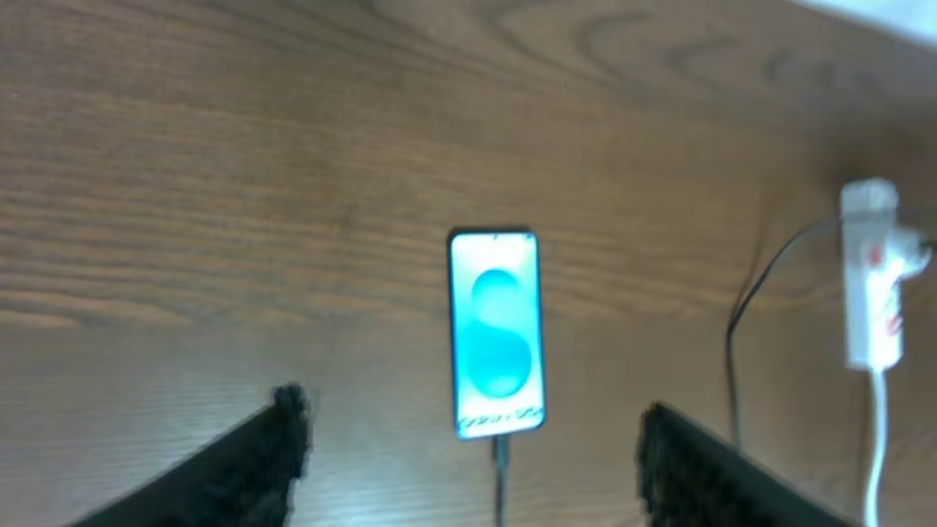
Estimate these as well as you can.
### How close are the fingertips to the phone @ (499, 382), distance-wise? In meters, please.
0.283

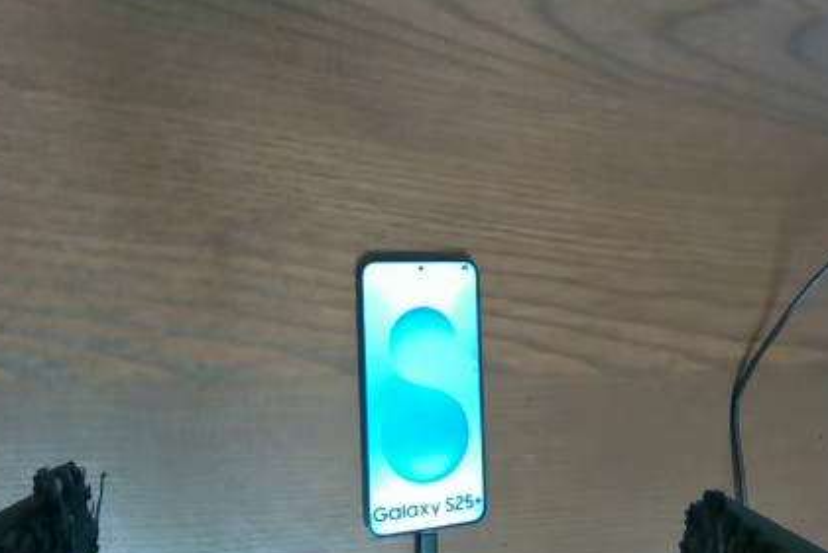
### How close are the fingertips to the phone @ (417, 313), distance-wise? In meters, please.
0.279

